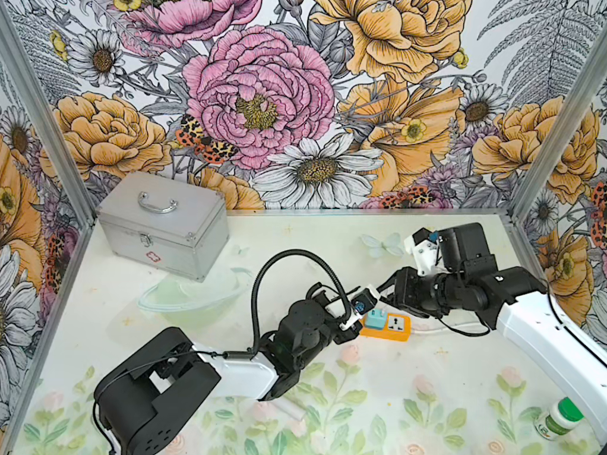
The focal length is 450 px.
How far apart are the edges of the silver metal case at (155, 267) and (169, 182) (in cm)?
20.6
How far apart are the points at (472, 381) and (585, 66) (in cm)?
70.3
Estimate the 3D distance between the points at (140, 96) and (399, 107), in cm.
58.6
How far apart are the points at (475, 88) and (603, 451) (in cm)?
79.6
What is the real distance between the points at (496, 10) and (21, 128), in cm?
100.4
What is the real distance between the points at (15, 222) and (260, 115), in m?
0.576
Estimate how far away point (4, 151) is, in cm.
91.6
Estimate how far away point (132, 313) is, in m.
1.040
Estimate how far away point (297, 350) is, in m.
0.717
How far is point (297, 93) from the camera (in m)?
1.004
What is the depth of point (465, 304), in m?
0.622
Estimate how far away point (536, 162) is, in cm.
113.8
